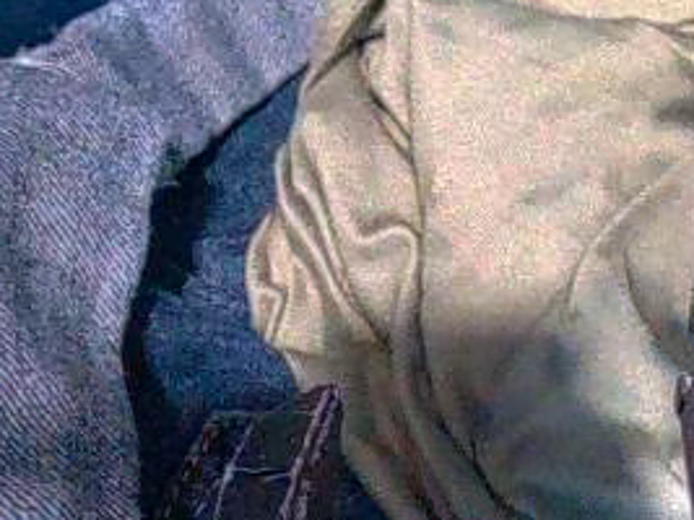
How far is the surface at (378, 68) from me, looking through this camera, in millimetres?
224 millimetres
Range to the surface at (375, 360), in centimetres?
21.0 centimetres
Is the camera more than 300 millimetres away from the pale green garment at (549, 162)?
no
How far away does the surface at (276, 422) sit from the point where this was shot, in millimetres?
100 millimetres
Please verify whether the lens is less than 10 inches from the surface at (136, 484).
yes
